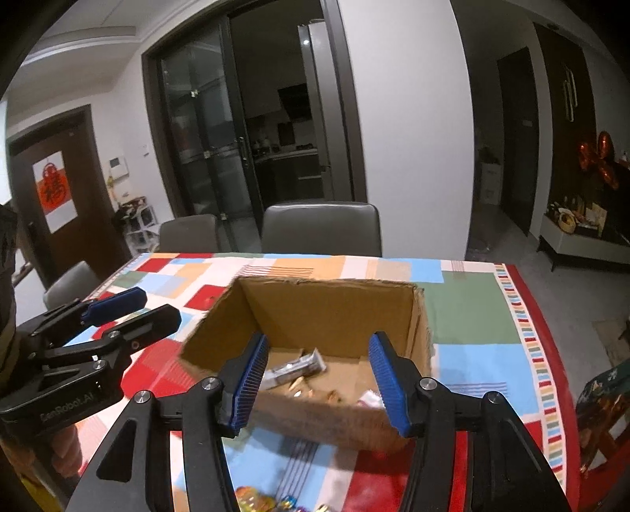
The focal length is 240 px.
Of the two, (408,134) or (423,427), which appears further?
(408,134)

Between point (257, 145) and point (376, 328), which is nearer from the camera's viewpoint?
point (376, 328)

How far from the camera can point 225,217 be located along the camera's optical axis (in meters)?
1.78

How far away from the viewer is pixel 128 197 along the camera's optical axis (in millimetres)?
1662

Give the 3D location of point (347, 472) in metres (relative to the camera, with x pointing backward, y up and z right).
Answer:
(-0.210, -0.234, 0.033)

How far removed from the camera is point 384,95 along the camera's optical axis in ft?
3.05

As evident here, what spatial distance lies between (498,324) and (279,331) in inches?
15.18

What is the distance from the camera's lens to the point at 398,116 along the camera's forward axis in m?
0.97

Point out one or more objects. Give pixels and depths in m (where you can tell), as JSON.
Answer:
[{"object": "white packet", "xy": [369, 399]}, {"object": "open cardboard box", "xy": [419, 315], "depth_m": 0.228}, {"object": "dark long snack bar", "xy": [293, 366], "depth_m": 0.322}]

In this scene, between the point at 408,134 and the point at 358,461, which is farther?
the point at 408,134

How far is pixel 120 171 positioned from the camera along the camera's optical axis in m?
1.55

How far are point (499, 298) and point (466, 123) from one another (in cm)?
98.8

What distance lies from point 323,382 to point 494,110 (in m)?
3.60

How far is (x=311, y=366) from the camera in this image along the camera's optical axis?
1.077 feet

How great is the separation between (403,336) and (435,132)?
1.12 metres

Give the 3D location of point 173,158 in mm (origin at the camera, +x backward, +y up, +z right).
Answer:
(-1563, 920, -1180)

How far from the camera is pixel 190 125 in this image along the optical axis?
54.41 inches

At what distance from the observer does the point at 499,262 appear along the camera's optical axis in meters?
1.62
